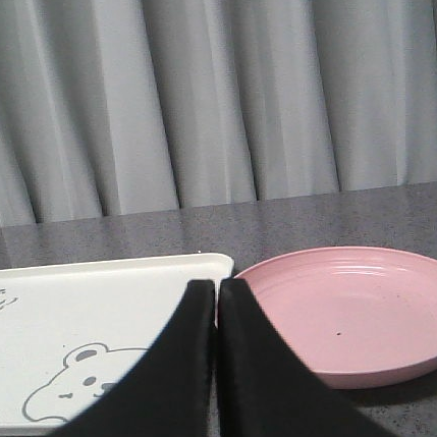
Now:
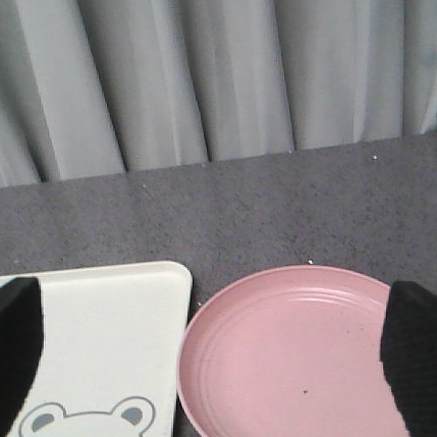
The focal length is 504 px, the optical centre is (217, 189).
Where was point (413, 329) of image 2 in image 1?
on the gripper
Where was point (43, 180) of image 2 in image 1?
[105, 215]
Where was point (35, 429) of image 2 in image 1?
[78, 359]
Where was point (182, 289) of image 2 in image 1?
[223, 273]
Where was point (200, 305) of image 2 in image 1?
hidden
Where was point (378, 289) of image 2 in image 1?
[414, 261]
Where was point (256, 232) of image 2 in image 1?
[298, 240]
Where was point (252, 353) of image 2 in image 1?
[287, 310]
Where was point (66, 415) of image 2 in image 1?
[109, 350]
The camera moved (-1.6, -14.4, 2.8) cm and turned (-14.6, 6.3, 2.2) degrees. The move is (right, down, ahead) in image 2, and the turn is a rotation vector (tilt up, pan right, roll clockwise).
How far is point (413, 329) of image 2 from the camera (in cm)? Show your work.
Match in image 1: it moves with the camera, so can't triangulate
Depth ≈ 10.5 cm
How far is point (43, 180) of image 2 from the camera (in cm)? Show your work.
Match in image 1: (105, 215)
Lens distortion: small
Without the rotation = (105, 215) rotated by (14.6, -6.3, -2.2) degrees = (41, 89)
Disparity in y = 89 − 180 = -91 px
Pixels from centre = 89 − 189 = -100 px
Depth = (focal length × move down − pixels from centre × move ahead) / disparity = (504 × (-14.4) − (-100) × 2.8) / (-91) = (-7257.6 − (-280)) / (-91) = -6977.6 / (-91) = 76.7 cm
